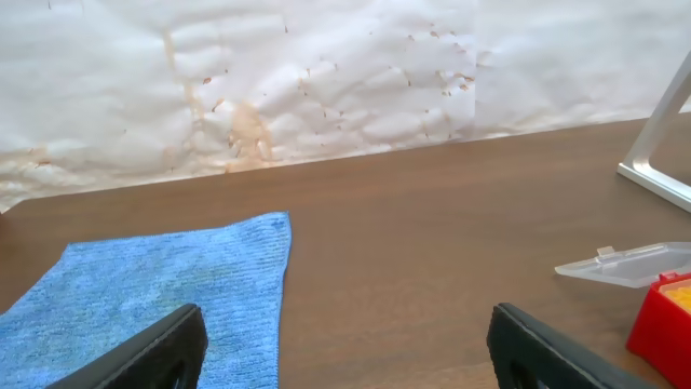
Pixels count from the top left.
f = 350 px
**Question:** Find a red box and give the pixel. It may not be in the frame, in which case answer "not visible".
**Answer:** 664,322

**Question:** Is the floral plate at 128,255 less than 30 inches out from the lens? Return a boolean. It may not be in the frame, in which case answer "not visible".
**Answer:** not visible

